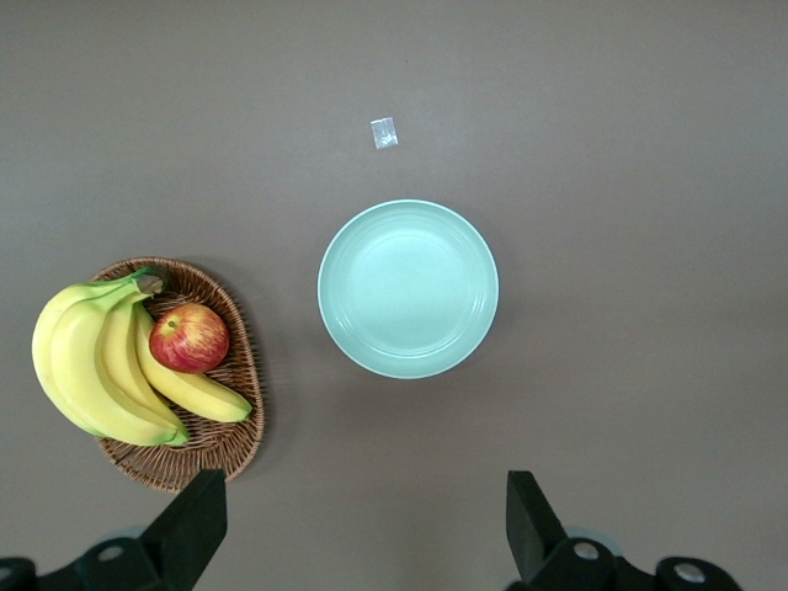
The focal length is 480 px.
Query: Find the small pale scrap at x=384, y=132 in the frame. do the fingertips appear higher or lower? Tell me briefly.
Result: In the frame, the fingertips appear lower than the small pale scrap at x=384, y=132.
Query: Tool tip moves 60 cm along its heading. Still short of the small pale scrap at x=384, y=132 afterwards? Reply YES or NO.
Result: NO.
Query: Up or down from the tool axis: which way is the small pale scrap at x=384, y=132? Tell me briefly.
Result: Move up.
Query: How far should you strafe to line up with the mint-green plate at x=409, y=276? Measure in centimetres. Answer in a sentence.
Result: The lateral move that lines the hand up with the mint-green plate at x=409, y=276 is 2.3 cm to the right.
